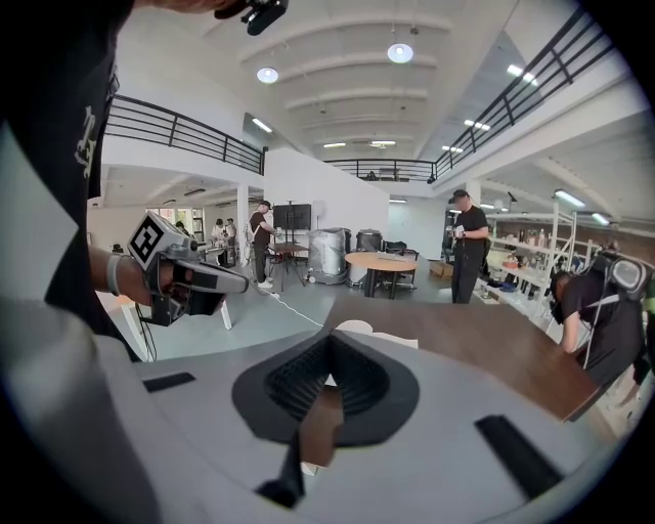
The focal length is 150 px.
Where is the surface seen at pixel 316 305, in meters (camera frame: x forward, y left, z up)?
(2.220, 0.182, -0.724)

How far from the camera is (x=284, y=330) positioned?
164.8cm

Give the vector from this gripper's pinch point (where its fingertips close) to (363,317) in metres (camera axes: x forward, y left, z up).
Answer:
(0.589, -0.172, -0.238)

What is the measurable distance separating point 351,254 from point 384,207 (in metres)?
2.227

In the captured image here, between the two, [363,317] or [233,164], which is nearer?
[363,317]

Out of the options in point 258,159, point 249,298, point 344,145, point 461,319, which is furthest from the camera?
point 344,145

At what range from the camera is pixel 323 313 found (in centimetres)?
201.1

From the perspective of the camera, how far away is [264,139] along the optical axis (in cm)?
631.2

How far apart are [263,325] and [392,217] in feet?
19.592

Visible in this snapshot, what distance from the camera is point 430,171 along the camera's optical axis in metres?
4.796

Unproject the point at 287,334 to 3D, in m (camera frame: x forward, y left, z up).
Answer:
(1.588, 0.469, -0.867)

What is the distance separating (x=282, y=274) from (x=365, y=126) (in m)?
7.400

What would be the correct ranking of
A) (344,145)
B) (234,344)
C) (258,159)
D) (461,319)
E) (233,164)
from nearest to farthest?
(461,319) < (234,344) < (233,164) < (258,159) < (344,145)

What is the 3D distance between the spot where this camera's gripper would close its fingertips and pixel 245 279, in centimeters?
16.3

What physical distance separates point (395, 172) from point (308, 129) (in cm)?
500.4

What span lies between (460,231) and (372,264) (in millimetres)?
1139

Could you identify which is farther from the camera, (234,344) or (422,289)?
(422,289)

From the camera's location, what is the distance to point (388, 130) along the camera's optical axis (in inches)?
228.05

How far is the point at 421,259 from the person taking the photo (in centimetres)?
515.6

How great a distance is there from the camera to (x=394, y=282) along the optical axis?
2.062m

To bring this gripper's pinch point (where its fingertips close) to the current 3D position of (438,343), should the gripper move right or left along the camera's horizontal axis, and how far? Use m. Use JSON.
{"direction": "right", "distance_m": 0.441}

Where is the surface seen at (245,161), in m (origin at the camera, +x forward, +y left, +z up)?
(4.415, 2.872, 3.270)

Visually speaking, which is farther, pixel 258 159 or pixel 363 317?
pixel 258 159

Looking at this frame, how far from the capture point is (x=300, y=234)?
436.6 cm

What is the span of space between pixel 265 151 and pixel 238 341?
5.722 metres

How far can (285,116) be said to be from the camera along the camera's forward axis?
16.622 feet

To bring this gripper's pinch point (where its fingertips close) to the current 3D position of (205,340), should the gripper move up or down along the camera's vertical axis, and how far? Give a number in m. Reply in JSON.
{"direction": "down", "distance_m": 0.869}
